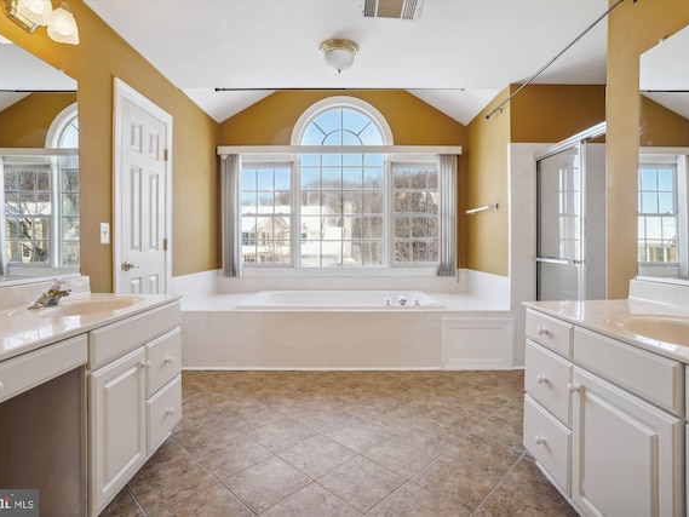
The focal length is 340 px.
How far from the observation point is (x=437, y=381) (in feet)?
8.64

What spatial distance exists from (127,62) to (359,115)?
2.42 metres

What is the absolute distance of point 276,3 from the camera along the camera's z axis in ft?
6.25

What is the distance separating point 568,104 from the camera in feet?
9.61

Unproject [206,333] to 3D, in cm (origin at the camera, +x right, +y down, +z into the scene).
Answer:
(-116, 63, 285)

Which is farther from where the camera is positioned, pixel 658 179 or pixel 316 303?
pixel 316 303

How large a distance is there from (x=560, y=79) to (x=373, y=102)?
6.05 feet

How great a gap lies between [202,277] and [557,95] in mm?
3734

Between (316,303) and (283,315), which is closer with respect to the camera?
(283,315)

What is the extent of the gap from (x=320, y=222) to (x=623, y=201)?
2.89 metres

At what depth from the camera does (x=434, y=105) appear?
386cm

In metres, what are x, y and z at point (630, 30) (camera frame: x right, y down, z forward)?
(1.44, -1.15, 1.72)

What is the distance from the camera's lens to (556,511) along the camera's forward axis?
4.49 feet

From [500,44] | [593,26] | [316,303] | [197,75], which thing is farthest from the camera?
[316,303]

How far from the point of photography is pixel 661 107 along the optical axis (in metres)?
1.54

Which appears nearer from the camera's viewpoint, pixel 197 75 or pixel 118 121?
pixel 118 121

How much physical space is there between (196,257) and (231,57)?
1.86 m

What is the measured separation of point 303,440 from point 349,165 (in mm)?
3049

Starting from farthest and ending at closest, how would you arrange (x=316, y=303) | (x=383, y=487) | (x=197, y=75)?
(x=316, y=303) > (x=197, y=75) > (x=383, y=487)

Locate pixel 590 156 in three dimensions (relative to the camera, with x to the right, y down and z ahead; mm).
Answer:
(1728, -715, 2400)

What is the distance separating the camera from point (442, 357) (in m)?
2.86

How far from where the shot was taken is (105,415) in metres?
1.23

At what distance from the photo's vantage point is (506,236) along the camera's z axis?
3.03 m
